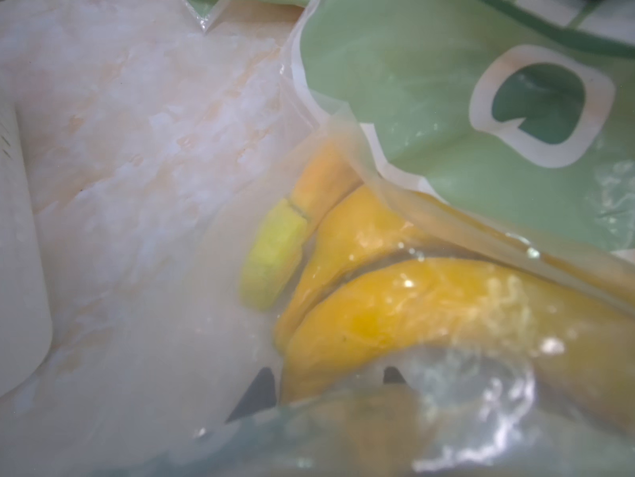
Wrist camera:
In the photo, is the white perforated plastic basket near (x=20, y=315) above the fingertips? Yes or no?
Yes
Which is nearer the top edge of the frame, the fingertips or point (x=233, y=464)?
The fingertips
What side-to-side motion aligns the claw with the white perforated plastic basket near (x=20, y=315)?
13.4cm left
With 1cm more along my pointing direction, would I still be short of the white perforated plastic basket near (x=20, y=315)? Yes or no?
Yes
